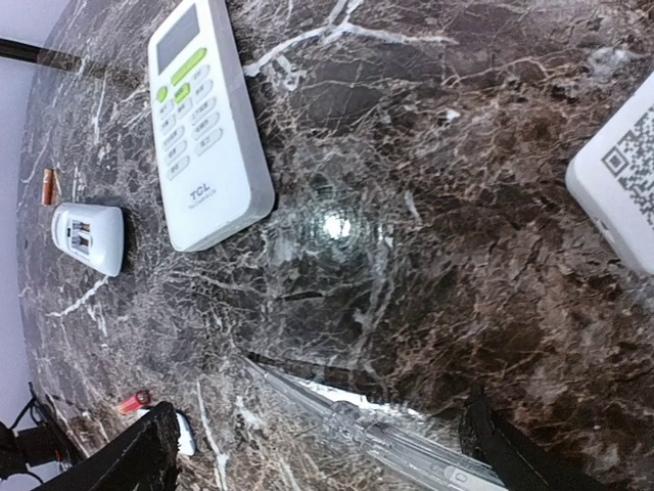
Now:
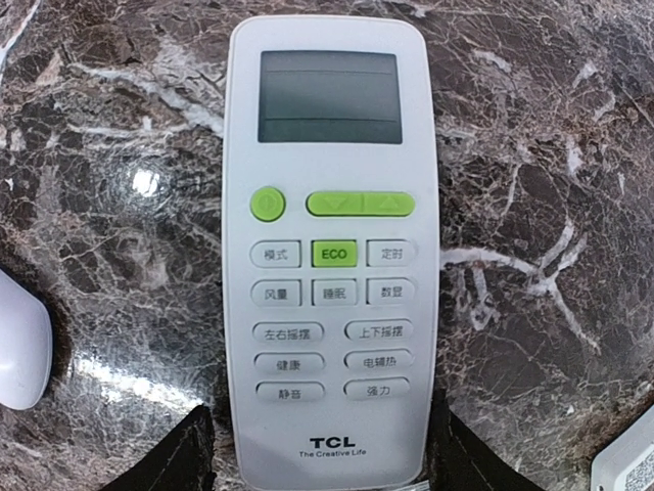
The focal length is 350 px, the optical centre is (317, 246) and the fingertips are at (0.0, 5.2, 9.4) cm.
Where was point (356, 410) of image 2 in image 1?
[199, 164]
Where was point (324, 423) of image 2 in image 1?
[193, 179]
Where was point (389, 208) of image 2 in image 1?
[196, 60]
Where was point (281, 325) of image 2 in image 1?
[168, 136]
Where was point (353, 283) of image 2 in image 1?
[188, 99]
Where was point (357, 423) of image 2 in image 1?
[205, 171]
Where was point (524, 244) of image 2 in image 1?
[309, 21]
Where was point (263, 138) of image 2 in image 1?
[160, 73]
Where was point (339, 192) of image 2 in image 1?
[180, 69]
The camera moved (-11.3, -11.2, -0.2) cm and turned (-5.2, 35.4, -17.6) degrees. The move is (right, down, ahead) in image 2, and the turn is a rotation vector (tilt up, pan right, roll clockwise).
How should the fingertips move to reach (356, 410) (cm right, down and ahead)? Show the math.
Match in image 1: (199, 164)
Lens distortion: significant, but it mostly cancels in the depth
Corrected for the turn = (199, 164) rotated by (5.2, -35.4, 17.6) degrees = (-104, -28)
Parallax in x = -104 - 356 = -460 px
Pixels from centre = -104 - 317 = -421 px
Depth = (focal length · move right - pixels from centre · move ahead) / parallax = (350 · (-11.3) - (-421) · (-0.2)) / (-460) = (-3955 - 84.2) / (-460) = -4039.2 / (-460) = 8.8 cm
Right of the camera ≈ 1.1 cm
Down from the camera ≈ 4.5 cm
Offset = (right, down, depth) - fingertips = (1.1, 4.5, 8.8) - (0.0, 5.2, 9.4) = (1.1, -0.7, -0.6) cm
Is that point where the fingertips would close? yes
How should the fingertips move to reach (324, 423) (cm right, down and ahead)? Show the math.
Match in image 1: (193, 179)
Lens distortion: significant, but it mostly cancels in the depth
Corrected for the turn = (193, 179) rotated by (5.2, -35.4, 17.6) degrees = (-126, -12)
Parallax in x = -126 - 324 = -450 px
Pixels from centre = -126 - 317 = -443 px
Depth = (focal length · move right - pixels from centre · move ahead) / parallax = (350 · (-11.3) - (-443) · (-0.2)) / (-450) = (-3955 - 88.6) / (-450) = -4043.6 / (-450) = 9.0 cm
Right of the camera ≈ 0.2 cm
Down from the camera ≈ 5.0 cm
Offset = (right, down, depth) - fingertips = (0.2, 5.0, 9.0) - (0.0, 5.2, 9.4) = (0.2, -0.2, -0.4) cm
Is that point where the fingertips would close? yes
